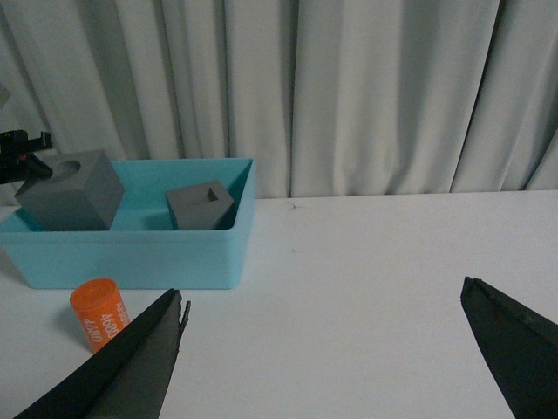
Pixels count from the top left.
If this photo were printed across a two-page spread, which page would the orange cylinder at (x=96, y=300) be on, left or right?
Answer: left
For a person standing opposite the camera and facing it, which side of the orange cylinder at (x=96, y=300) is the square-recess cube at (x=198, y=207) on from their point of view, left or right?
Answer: left
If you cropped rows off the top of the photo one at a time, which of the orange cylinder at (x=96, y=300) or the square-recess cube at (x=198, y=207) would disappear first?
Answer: the square-recess cube
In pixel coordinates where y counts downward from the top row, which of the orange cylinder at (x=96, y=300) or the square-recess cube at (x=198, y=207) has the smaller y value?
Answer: the square-recess cube
